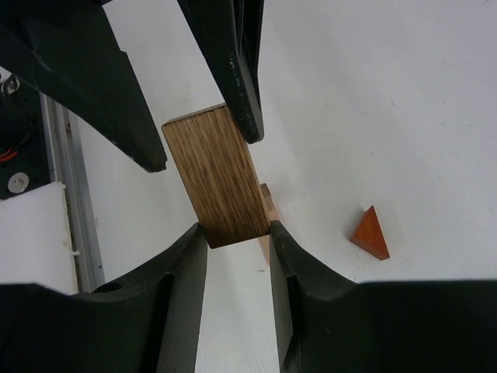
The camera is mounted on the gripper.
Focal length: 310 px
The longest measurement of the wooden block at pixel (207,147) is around 60 millimetres.
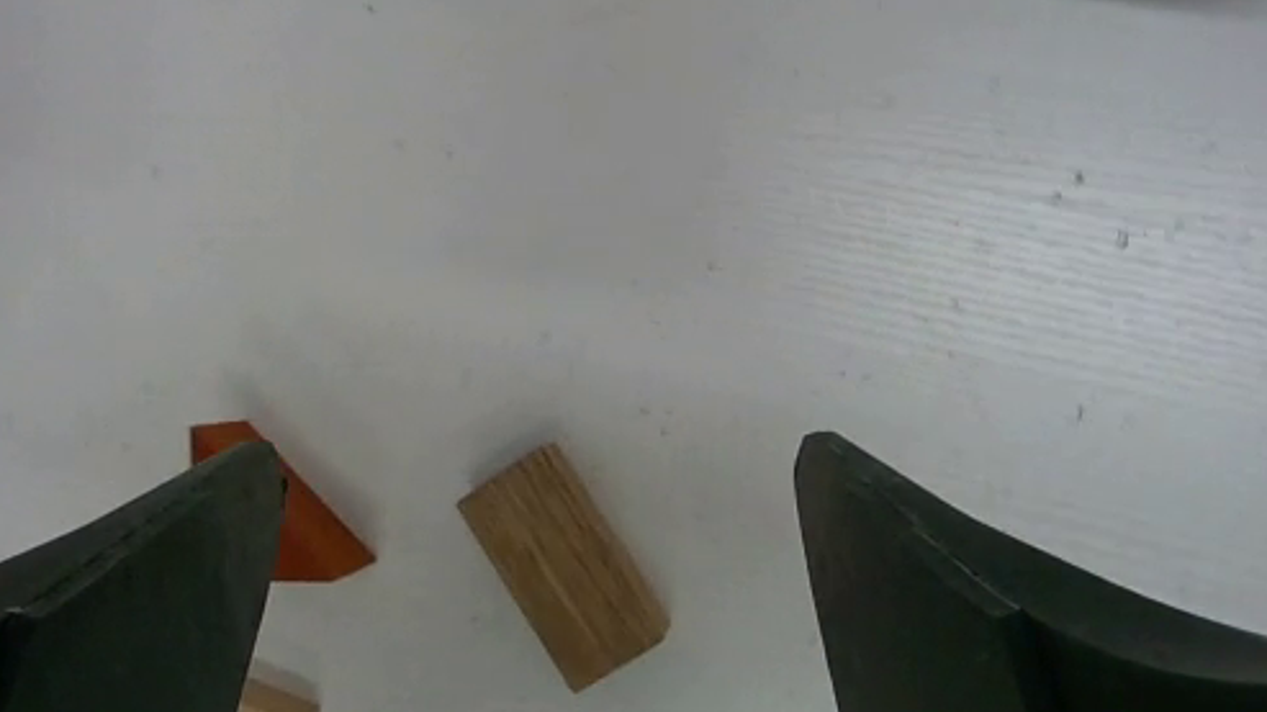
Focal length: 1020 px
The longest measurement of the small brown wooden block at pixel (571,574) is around 58 millimetres.
